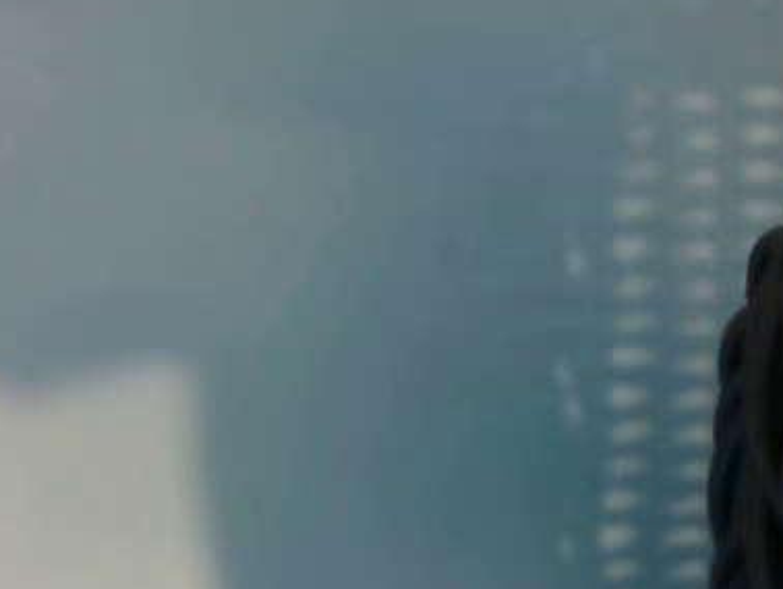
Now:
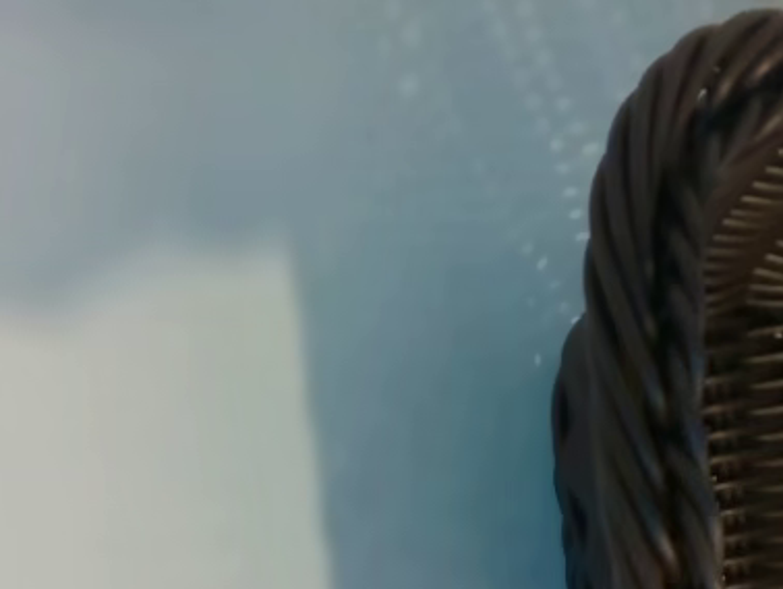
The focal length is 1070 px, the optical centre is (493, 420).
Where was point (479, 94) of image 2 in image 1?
out of view
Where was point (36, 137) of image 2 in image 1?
out of view
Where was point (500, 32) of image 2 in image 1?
out of view
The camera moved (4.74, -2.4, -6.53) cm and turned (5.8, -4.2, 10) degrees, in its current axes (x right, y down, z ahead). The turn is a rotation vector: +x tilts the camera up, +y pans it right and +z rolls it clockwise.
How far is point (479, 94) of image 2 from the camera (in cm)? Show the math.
In image 1: out of view, so can't triangulate
Estimated depth: about 21.6 cm
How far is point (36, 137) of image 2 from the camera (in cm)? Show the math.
In image 1: out of view, so can't triangulate
Estimated depth: about 20.2 cm
